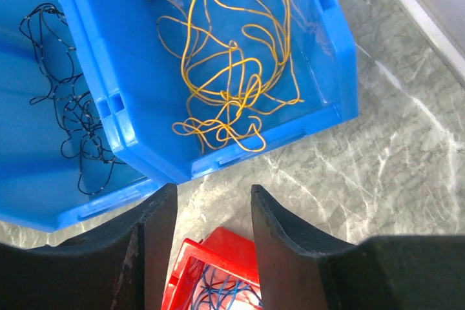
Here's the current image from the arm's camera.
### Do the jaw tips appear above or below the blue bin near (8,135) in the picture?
Below.

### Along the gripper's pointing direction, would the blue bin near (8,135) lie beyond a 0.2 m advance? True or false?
False.

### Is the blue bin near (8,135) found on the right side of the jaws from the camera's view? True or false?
False.

